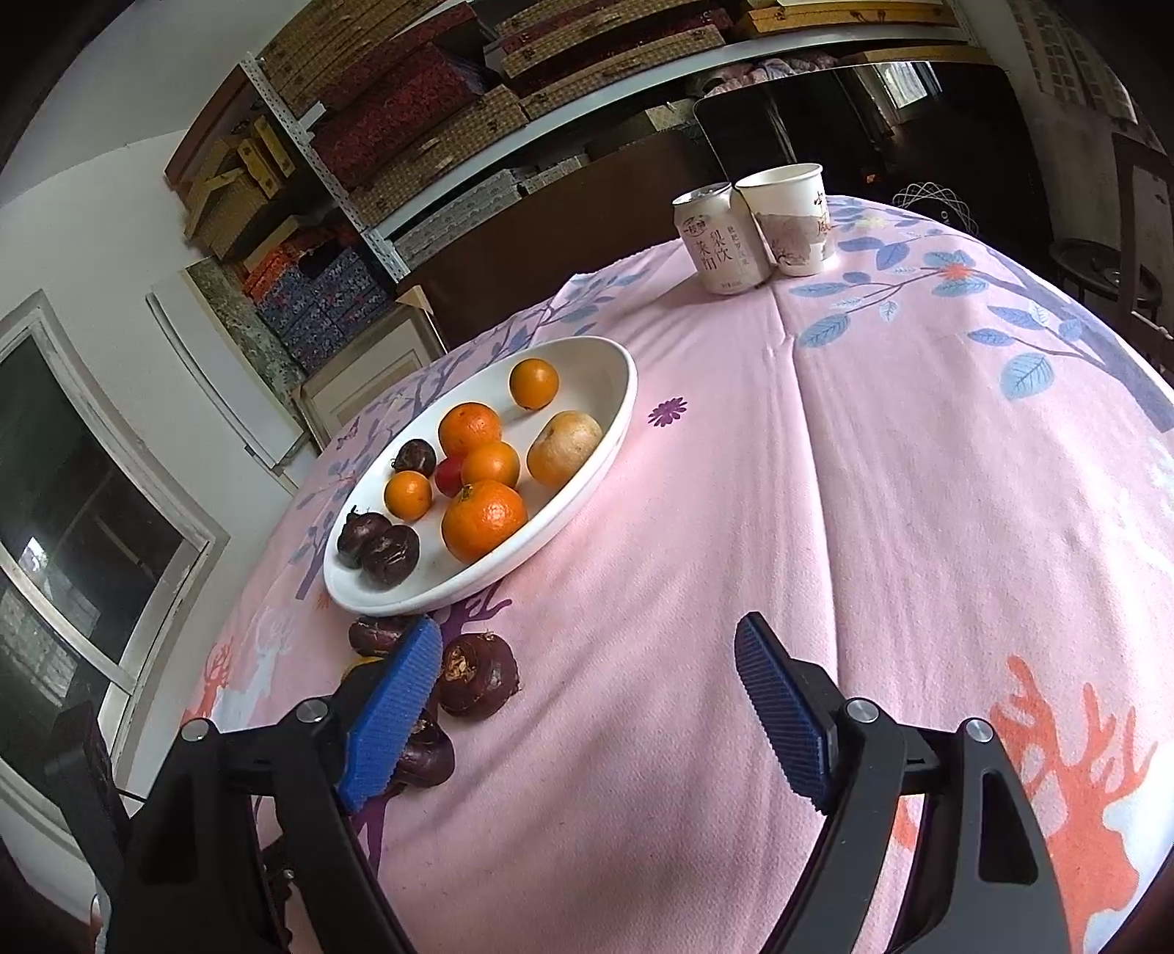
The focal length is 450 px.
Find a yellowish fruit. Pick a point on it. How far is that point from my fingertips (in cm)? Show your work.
Where the fingertips would meet: pixel (593, 625), depth ≈ 12.9 cm
Yellowish fruit: pixel (569, 439), depth ≈ 22.3 cm
Forward = object depth − fingertip depth = 22.3 − 12.9 = 9.4 cm
Right of the fingertips ≈ -1.2 cm
Down from the fingertips ≈ -6.7 cm
Total distance = √(forward² + right² + down²) = √(9.4² + (-1.2)² + (-6.7)²) = 11.6 cm
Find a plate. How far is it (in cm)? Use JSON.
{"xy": [596, 369], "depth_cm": 30.7}
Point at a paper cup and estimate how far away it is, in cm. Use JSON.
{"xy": [784, 197], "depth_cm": 25.1}
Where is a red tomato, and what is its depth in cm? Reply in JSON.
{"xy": [446, 475], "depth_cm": 29.0}
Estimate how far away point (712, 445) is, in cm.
22.6
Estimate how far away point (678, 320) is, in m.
0.35
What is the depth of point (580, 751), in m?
0.15
